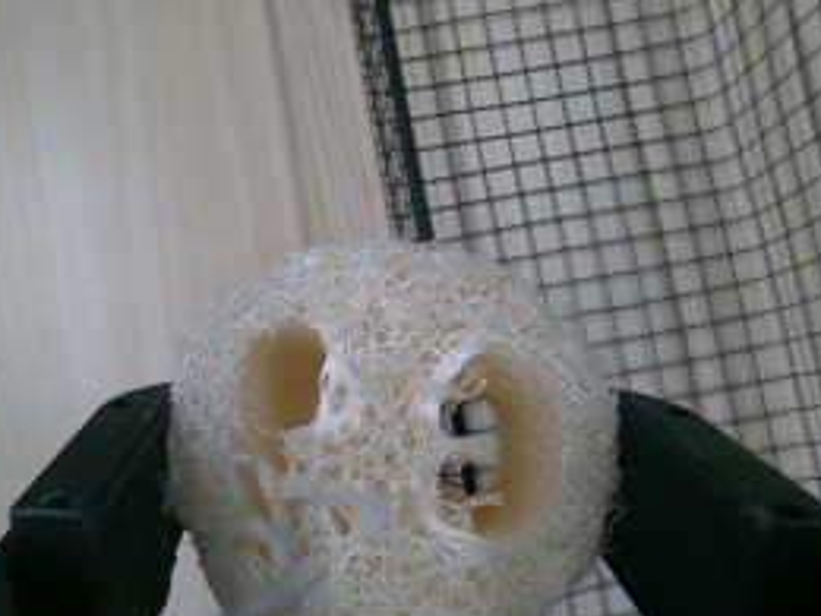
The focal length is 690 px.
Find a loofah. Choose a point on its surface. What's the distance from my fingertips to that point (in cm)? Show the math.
Where the fingertips would meet: at (375, 418), depth ≈ 11.2 cm
Loofah: at (374, 573), depth ≈ 8.0 cm
Forward = object depth - fingertip depth = 8.0 - 11.2 = -3.2 cm
Right of the fingertips ≈ -0.3 cm
Down from the fingertips ≈ 1.6 cm
Straight-line distance = √(forward² + right² + down²) = √((-3.2)² + (-0.3)² + 1.6²) = 3.6 cm
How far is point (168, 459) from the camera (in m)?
0.09
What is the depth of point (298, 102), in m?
0.28
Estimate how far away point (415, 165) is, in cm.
19.6
